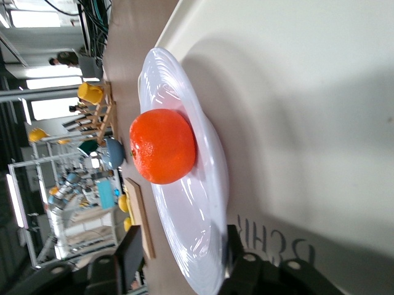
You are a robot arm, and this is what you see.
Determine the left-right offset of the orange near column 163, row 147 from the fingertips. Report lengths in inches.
Close to 0.8 in to the left.
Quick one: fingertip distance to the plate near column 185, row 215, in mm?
About 116 mm from the plate near column 185, row 215.
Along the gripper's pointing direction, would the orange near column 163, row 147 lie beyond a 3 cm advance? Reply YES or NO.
YES
